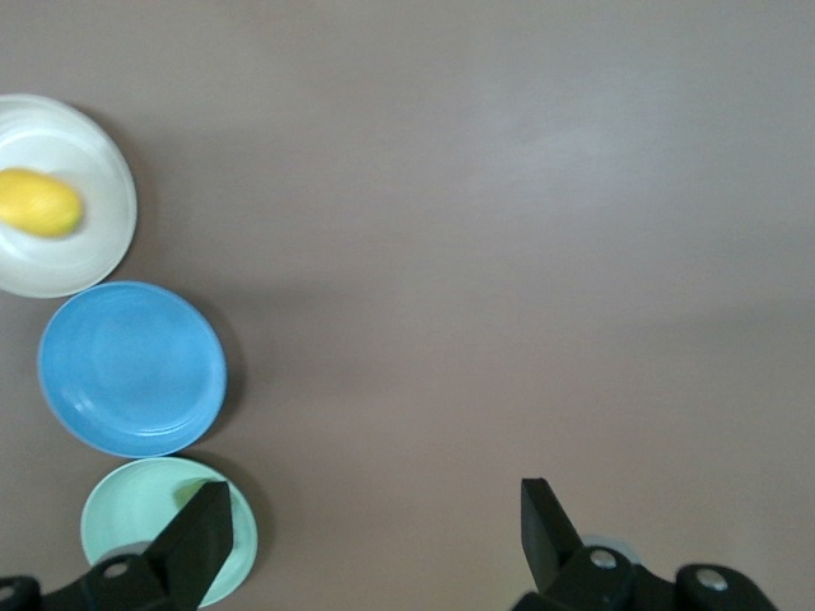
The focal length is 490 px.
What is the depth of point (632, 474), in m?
0.582
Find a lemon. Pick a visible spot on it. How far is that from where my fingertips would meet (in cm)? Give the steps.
Where the fingertips would meet: pixel (378, 486), depth ≈ 16.4 cm
Lemon: pixel (38, 204), depth ≈ 47.8 cm
Forward = object depth − fingertip depth = 47.8 − 16.4 = 31.4 cm
Right of the fingertips ≈ -35.3 cm
Down from the fingertips ≈ -16.1 cm
Distance = √(forward² + right² + down²) = √(31.4² + (-35.3)² + (-16.1)²) = 49.9 cm
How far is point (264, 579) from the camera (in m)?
0.601
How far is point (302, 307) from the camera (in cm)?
54.1
